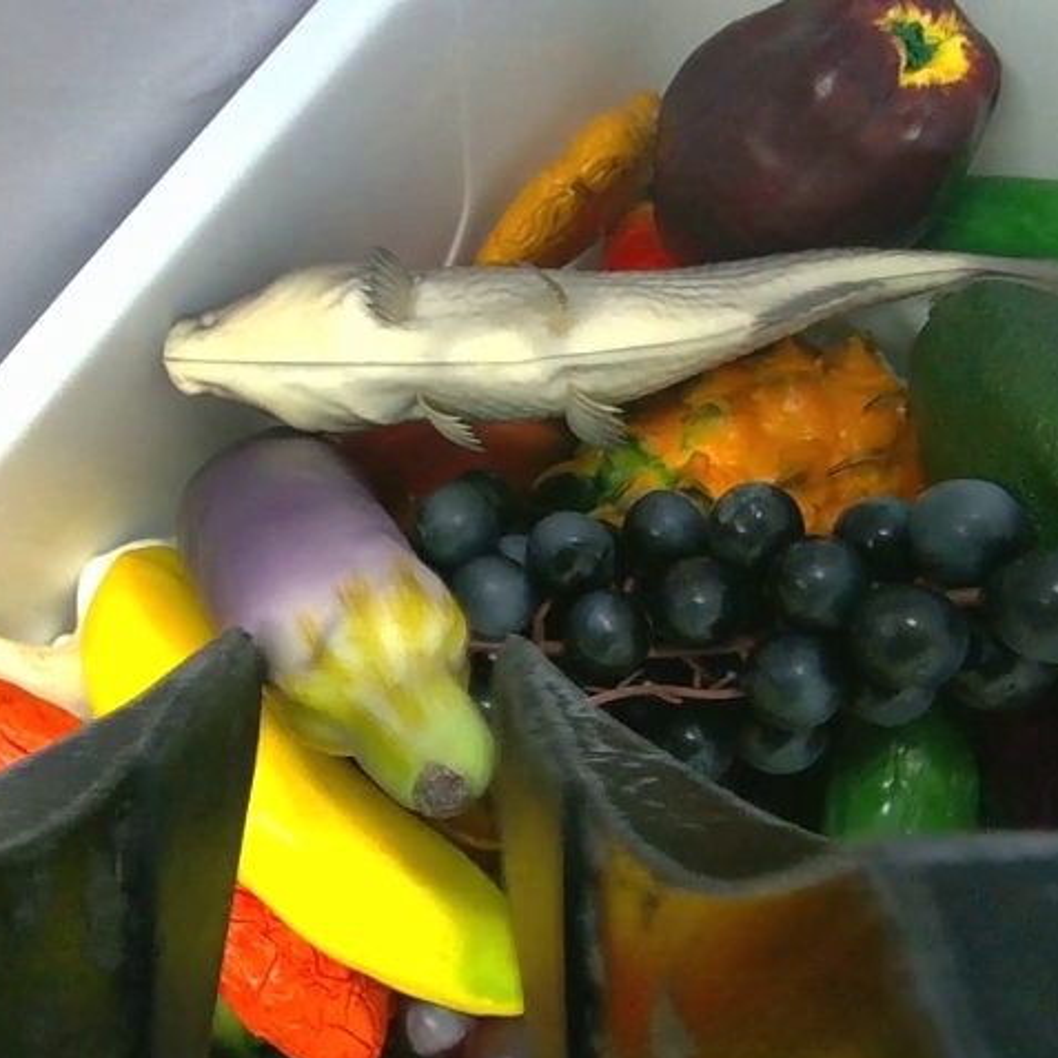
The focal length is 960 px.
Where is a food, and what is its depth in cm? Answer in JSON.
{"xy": [826, 112], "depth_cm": 20.8}
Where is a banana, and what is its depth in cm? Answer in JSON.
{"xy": [355, 870], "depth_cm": 19.9}
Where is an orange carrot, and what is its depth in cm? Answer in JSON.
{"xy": [309, 1003], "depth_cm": 21.2}
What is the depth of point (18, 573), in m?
0.25
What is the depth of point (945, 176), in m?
0.21
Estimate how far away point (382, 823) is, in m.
0.20
